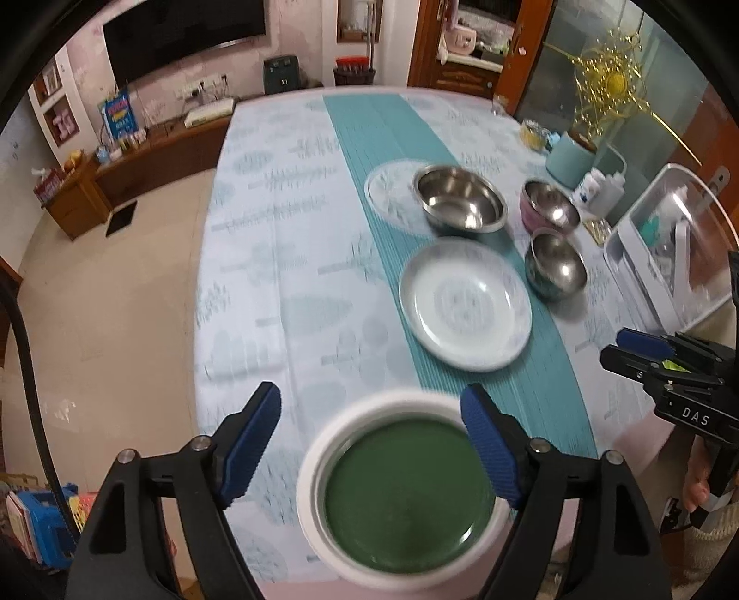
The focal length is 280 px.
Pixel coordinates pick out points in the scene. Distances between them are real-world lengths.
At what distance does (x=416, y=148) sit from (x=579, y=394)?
21.49 inches

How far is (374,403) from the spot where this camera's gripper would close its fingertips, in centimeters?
15.8

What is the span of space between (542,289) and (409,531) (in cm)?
35.0

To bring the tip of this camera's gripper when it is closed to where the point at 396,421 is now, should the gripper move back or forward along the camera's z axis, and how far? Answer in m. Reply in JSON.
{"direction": "forward", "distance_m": 0.142}

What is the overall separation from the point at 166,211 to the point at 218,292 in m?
1.637

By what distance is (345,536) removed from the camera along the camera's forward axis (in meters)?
0.216

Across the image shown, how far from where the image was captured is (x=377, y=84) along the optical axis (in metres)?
1.506

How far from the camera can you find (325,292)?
0.352 meters

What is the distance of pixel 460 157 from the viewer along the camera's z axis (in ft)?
1.715

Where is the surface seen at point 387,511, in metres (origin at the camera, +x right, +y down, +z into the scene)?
(0.019, 0.196, 0.232)

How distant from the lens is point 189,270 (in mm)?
1219

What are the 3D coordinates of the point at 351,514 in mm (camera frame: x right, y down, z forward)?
(-17, 198, 228)

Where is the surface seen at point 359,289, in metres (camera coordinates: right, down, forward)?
(-0.012, -0.029, 0.357)

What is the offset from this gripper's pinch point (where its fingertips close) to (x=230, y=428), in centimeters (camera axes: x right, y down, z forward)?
(-4.4, 0.2, -5.3)

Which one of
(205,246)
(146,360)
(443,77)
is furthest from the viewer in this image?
(443,77)

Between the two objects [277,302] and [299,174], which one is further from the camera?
[299,174]

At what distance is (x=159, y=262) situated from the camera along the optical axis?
4.021ft

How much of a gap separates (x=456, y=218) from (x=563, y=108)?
645mm

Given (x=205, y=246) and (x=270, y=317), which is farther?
(x=205, y=246)

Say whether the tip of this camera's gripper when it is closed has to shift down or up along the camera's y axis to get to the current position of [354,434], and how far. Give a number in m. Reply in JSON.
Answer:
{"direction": "down", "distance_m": 0.085}

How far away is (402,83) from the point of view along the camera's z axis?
1.377 meters

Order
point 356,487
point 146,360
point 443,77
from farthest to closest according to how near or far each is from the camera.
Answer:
point 443,77 > point 146,360 > point 356,487

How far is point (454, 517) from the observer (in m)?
0.229

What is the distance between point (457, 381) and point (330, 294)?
0.186 meters

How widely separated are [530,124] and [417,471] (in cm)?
90.0

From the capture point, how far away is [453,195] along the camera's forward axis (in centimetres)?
43.9

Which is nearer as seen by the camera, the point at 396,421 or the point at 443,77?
the point at 396,421
